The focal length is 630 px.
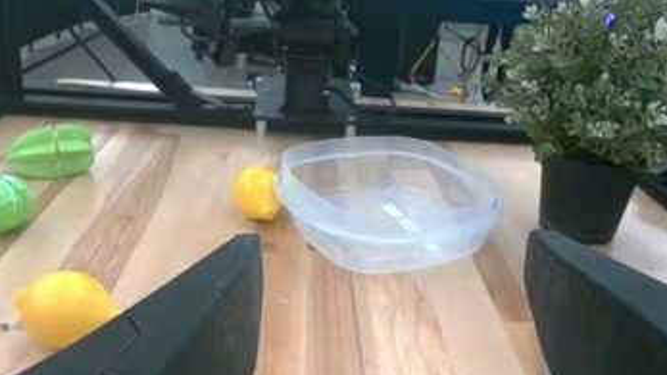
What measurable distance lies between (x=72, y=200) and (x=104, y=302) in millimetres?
217

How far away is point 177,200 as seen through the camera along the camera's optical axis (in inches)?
22.08

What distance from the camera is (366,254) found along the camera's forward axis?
0.458 metres

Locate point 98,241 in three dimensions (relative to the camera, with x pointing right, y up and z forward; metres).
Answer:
(-0.180, -0.041, 0.483)

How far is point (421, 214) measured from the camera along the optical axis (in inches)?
22.06

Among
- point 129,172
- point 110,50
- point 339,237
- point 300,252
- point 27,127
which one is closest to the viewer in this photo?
point 339,237

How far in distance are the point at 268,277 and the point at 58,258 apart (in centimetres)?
15.4

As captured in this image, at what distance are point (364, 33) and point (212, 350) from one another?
42.18 inches

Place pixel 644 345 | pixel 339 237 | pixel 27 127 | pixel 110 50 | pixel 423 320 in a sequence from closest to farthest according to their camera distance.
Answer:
pixel 644 345, pixel 423 320, pixel 339 237, pixel 27 127, pixel 110 50

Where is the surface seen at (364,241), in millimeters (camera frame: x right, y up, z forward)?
(22, -38, 449)

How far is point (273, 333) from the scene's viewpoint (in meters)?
0.397

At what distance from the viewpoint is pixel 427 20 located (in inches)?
43.12

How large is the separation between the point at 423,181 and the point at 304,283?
0.658 ft

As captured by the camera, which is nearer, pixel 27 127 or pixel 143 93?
pixel 27 127

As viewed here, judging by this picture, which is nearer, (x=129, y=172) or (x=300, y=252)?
(x=300, y=252)

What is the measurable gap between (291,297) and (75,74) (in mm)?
526

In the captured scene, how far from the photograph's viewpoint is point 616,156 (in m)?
0.468

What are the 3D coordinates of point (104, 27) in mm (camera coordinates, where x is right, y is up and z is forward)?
(-259, 180, 698)

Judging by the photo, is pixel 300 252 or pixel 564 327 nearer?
pixel 564 327

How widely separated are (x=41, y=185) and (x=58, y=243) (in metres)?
0.115

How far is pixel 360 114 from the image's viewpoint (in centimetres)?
78.7

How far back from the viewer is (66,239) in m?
0.483

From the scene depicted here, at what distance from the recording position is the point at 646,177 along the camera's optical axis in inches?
26.04
